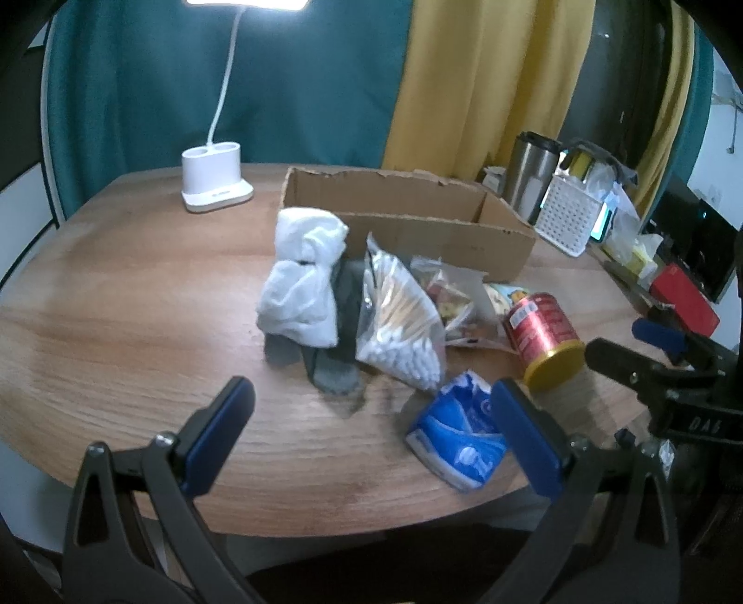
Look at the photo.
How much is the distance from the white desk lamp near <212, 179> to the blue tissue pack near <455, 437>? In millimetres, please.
415
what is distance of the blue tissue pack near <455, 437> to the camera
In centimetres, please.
14.2
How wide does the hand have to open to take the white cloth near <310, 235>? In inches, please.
1.8
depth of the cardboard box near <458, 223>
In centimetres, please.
23.0
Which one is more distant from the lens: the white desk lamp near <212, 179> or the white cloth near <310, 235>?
white desk lamp
